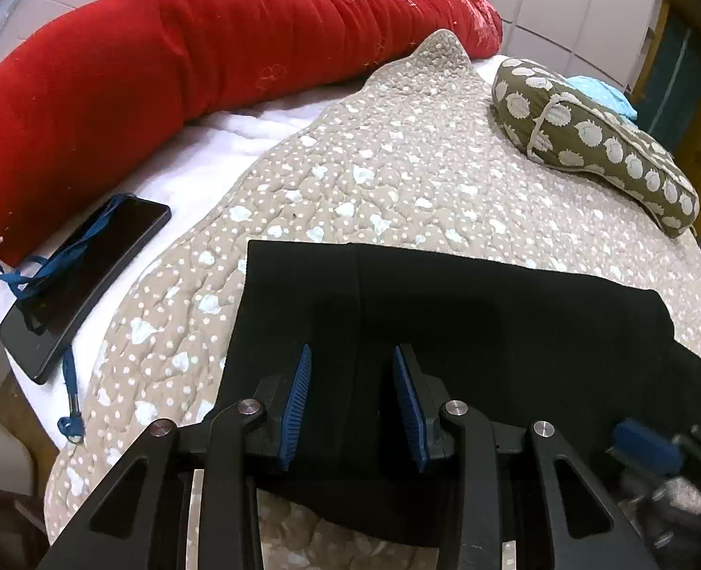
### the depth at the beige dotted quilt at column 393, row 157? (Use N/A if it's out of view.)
It's 24.2 cm away.

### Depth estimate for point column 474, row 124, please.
The depth is 33.7 cm.

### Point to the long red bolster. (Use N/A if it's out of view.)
column 159, row 61

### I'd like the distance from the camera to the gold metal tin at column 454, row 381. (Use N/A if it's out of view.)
N/A

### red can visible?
no

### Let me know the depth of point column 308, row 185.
The depth is 20.4 cm.

